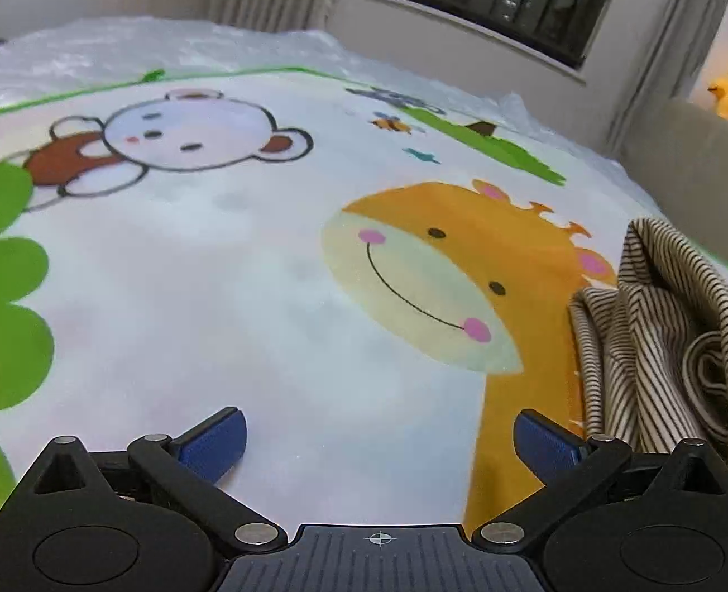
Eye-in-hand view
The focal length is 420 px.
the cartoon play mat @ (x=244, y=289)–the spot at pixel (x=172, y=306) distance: 1.5 inches
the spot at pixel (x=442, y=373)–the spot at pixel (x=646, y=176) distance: 48.7 inches
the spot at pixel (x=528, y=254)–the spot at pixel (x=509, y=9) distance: 82.1 inches
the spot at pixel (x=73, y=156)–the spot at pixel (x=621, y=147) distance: 82.7 inches
